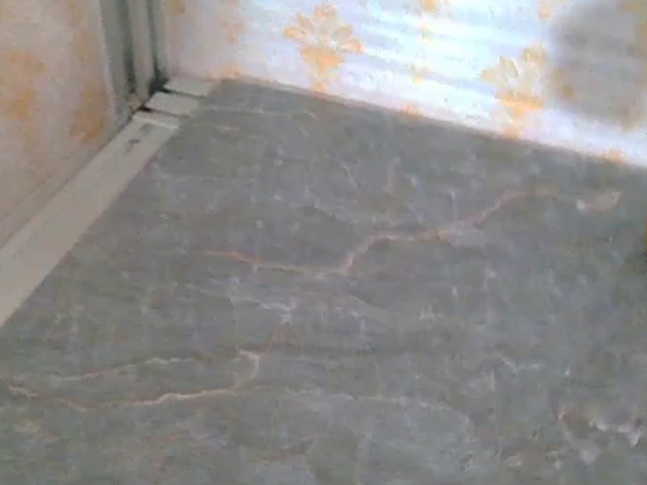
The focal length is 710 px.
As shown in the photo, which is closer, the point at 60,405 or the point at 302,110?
the point at 60,405

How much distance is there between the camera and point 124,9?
1.681 feet

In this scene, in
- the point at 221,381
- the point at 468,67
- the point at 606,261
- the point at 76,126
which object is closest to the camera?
the point at 221,381

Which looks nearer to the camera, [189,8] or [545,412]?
[545,412]

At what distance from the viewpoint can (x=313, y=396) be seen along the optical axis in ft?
1.06

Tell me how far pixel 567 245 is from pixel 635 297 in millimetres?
48

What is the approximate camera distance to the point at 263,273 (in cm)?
37.9

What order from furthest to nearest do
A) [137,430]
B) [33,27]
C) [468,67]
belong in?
[468,67], [33,27], [137,430]

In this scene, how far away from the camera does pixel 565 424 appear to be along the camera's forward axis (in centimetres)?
31.9

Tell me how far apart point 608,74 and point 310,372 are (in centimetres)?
28.0

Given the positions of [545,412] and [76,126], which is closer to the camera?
[545,412]

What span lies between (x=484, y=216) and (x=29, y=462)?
281 millimetres

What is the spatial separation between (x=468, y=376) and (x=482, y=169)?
6.71 inches

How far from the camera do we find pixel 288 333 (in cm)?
34.9

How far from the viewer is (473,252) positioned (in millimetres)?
402

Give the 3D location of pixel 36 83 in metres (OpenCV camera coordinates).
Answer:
(-0.192, -0.106, 0.466)

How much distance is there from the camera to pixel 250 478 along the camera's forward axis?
11.35 inches

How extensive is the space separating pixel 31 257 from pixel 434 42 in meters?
0.29

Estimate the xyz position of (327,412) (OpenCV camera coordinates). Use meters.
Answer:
(0.002, 0.076, 0.316)

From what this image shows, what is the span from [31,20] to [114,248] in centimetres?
17.1

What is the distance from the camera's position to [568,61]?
0.46 metres

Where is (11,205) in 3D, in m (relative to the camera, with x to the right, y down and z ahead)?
(-0.212, -0.025, 0.470)

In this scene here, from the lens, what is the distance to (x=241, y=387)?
323 millimetres
